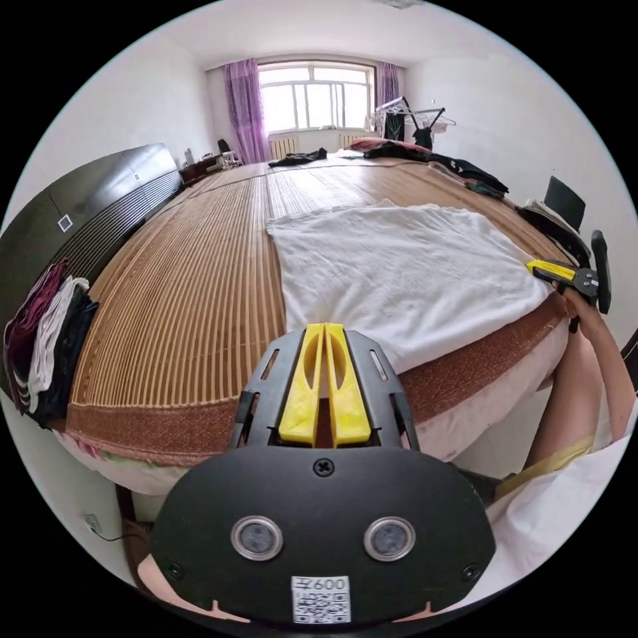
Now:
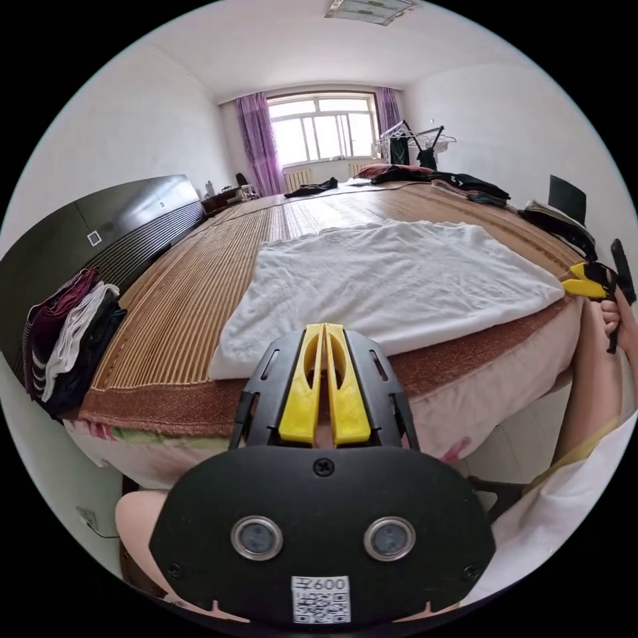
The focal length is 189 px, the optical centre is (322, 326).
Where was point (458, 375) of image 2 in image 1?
[455, 399]
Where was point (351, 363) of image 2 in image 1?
moved
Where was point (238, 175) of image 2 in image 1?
[221, 141]
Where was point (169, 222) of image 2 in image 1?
[144, 195]
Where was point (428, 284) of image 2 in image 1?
[430, 289]
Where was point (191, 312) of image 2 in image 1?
[163, 310]
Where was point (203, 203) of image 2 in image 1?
[181, 172]
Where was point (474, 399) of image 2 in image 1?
[465, 419]
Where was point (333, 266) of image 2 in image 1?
[324, 259]
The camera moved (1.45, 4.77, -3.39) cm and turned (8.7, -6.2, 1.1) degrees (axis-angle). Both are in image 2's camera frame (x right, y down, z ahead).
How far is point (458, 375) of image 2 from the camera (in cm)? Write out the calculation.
In image 1: (455, 399)
Lens distortion: too large to triangulate
Depth by eye ≈ 17.3 cm
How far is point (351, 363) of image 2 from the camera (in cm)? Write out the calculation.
In image 1: it moved, so can't triangulate
Depth by eye ≈ 9.5 cm
